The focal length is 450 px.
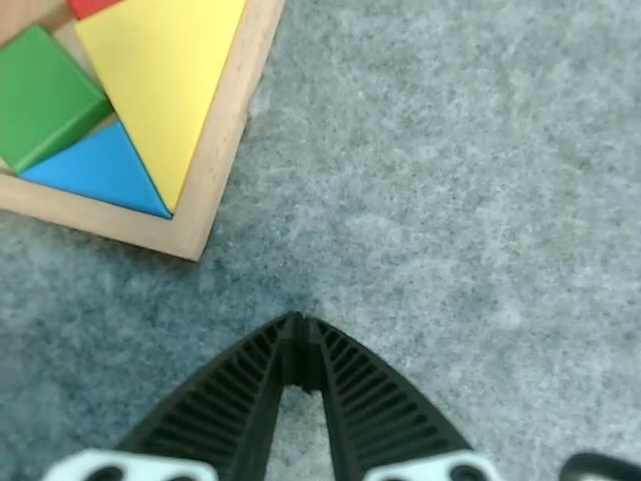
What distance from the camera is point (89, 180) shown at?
0.128 meters

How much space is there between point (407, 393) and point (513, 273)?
6.1 cm

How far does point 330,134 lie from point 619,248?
9.5cm

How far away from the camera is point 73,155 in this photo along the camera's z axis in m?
0.129

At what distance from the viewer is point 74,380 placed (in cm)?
12.8

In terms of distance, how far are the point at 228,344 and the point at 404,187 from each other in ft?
0.230

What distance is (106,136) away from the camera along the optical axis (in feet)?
0.428

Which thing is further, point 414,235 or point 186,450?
point 414,235

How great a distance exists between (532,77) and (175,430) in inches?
5.62

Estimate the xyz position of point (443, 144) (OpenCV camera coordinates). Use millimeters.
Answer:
(35, -30, 142)

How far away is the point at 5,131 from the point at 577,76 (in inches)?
6.92

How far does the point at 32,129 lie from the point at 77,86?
0.018 meters

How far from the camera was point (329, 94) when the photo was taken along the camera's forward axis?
14.4 cm

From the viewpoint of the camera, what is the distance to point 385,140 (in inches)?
5.58

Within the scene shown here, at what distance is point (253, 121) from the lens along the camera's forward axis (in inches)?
5.58

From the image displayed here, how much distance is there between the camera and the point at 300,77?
144 millimetres

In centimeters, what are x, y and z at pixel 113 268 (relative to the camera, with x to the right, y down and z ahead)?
(-6.4, 0.8, 13.3)

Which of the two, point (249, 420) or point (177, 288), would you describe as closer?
point (249, 420)

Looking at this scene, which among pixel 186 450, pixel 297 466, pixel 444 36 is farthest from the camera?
pixel 444 36

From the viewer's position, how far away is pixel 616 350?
0.132m

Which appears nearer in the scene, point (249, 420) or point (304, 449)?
point (249, 420)

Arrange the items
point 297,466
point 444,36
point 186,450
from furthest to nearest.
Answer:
point 444,36
point 297,466
point 186,450

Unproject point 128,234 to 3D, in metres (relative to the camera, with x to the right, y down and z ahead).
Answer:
(-0.057, -0.002, 0.126)
